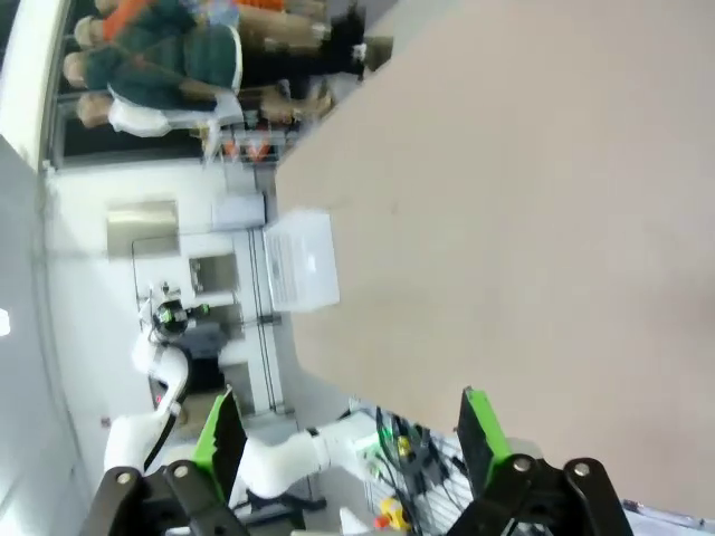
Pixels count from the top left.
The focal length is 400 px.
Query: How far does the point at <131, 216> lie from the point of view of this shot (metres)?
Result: Looks like 3.51 m.
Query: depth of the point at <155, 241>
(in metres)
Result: About 3.63 m.
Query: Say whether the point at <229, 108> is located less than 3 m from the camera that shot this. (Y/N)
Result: Y
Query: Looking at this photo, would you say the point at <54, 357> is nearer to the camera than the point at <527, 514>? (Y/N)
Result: N
